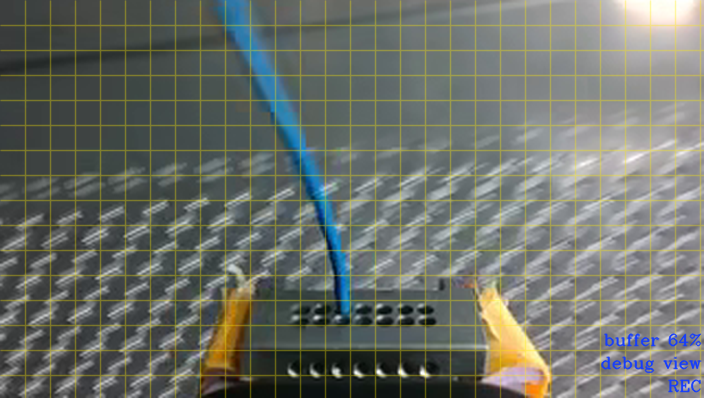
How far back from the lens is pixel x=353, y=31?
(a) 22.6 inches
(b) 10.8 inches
b
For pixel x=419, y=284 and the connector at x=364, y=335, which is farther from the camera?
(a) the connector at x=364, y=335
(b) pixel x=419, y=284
b
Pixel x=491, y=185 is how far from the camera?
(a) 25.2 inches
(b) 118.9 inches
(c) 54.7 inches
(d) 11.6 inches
d
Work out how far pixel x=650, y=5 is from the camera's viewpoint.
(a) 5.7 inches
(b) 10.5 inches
b
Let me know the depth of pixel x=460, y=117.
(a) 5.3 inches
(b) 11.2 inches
b
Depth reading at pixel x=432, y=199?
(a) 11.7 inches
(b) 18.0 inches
a
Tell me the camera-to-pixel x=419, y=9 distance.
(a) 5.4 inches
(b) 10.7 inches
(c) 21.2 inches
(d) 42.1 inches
b
